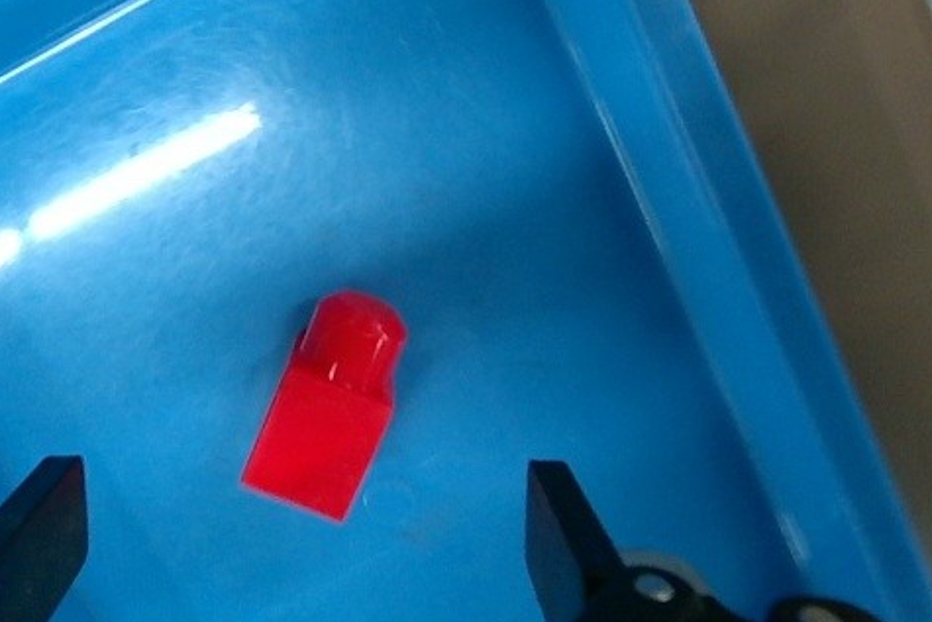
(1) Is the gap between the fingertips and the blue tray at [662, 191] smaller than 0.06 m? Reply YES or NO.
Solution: NO
